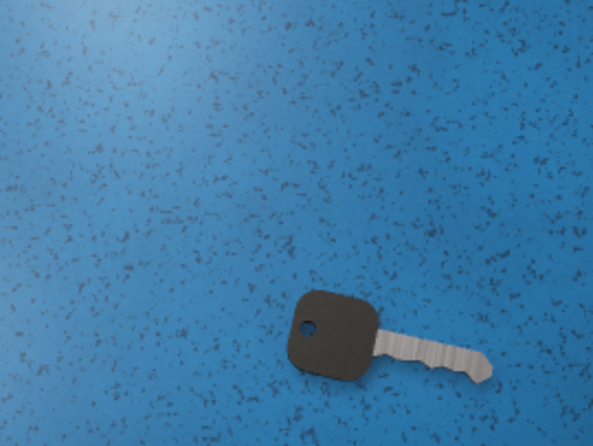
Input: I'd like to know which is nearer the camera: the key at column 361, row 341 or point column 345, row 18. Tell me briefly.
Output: Looks like the key at column 361, row 341.
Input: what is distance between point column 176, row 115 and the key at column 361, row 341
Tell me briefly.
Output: It's about 7.8 centimetres.
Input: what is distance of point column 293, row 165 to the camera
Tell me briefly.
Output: 19.3 centimetres.
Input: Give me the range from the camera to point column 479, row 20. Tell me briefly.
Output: Around 20.7 centimetres.
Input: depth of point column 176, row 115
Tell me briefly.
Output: 19.7 centimetres from the camera.
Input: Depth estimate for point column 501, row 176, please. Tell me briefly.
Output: 19.4 centimetres from the camera.
